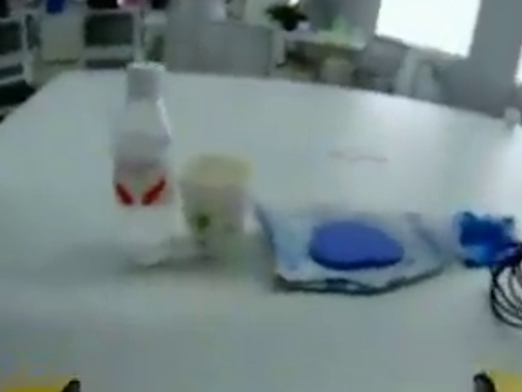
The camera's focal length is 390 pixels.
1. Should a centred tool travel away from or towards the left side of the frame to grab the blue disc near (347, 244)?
away from
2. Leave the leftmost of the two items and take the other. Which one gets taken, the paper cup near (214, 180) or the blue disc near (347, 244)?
the blue disc
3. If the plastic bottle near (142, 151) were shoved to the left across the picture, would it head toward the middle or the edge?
the edge
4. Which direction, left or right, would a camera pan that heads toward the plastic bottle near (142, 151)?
left
